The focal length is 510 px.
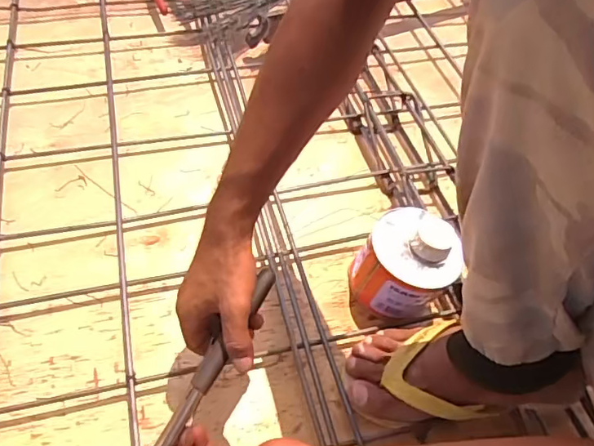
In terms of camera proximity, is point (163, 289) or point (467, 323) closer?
point (467, 323)

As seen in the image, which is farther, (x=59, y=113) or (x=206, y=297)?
(x=59, y=113)

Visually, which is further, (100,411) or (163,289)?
(163,289)

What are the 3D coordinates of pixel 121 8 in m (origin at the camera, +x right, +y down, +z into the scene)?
(-0.323, -0.394, 0.885)

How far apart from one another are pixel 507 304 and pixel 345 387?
215 mm

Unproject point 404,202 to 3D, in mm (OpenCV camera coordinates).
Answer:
(144, -29, 726)

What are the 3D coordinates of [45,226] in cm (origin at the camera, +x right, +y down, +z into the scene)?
(-31.9, 0.5, 61.0)

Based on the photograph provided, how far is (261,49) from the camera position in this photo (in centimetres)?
86.0

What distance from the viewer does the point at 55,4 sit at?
2.793 feet

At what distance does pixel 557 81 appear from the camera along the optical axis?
25.5 centimetres

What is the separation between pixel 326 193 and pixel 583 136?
456 millimetres

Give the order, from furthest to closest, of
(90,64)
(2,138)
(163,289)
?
(90,64)
(2,138)
(163,289)

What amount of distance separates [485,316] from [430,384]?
16.1 centimetres

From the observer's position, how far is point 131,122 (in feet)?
2.393

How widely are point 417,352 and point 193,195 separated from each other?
0.338 metres

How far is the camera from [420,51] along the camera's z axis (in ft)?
2.994

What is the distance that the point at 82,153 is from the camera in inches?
26.40

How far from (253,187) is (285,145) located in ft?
0.141

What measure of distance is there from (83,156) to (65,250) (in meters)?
0.147

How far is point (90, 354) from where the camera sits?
53.6 centimetres

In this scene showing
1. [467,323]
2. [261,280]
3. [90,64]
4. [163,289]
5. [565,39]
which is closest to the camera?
[565,39]

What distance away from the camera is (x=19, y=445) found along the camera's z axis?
475 millimetres

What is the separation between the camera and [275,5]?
83.0cm
